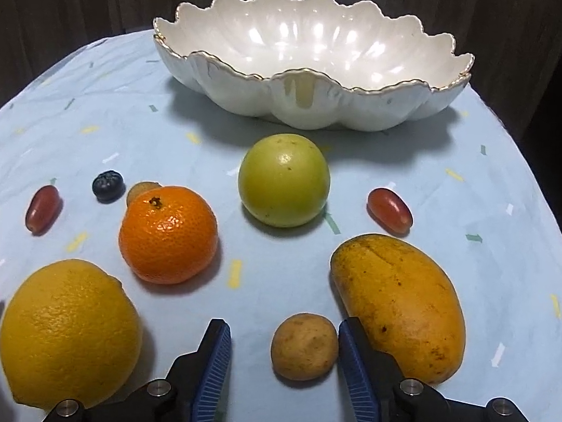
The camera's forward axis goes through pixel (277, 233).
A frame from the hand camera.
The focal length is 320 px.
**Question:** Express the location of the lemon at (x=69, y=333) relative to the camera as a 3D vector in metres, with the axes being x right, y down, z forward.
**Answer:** (-0.067, 0.028, 0.081)

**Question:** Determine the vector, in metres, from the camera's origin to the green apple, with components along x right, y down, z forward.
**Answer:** (0.000, -0.032, 0.146)

